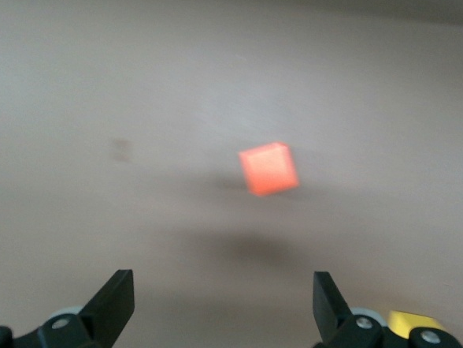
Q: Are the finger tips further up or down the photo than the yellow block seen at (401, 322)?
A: up
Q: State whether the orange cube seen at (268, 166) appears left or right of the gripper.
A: right
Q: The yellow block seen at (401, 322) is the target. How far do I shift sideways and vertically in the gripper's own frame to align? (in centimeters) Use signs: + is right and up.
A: [19.9, -14.7]
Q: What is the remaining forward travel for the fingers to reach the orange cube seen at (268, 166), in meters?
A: 0.180
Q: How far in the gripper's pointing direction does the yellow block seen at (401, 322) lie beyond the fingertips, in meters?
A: 0.187
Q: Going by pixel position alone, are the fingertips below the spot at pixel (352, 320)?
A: no
